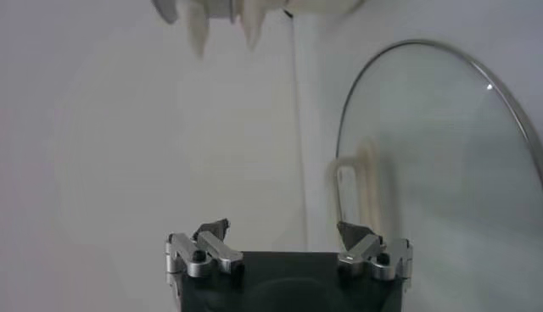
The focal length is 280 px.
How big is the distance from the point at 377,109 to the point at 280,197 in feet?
1.22

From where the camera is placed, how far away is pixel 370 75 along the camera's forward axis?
30.4 cm

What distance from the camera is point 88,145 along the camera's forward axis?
1.914ft

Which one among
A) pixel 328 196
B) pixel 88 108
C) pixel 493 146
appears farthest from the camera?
pixel 88 108

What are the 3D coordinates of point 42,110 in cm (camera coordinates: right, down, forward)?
(-47.6, -9.6, 57.2)

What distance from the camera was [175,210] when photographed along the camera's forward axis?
0.61 m

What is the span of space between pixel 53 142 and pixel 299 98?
0.52 meters

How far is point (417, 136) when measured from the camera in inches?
9.47

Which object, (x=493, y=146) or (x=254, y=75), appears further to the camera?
(x=254, y=75)

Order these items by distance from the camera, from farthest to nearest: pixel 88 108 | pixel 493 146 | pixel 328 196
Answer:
1. pixel 88 108
2. pixel 328 196
3. pixel 493 146

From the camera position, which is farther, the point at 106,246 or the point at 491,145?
the point at 106,246

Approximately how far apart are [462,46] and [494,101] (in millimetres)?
46

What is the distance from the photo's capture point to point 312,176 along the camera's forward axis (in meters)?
0.56

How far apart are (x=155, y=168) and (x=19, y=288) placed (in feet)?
1.25

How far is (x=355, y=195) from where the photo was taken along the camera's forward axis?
0.38 meters

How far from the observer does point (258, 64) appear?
1.992 feet

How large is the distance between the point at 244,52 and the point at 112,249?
20.27 inches

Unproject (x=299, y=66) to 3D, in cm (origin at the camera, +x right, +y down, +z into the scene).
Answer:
(5.5, -18.3, 56.5)

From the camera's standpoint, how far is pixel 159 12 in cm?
27.0

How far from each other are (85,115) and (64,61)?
0.383 feet

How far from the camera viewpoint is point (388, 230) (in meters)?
0.30

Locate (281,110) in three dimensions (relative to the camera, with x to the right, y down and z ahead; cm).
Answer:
(1.9, -10.2, 61.7)

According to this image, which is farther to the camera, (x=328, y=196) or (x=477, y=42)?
(x=328, y=196)
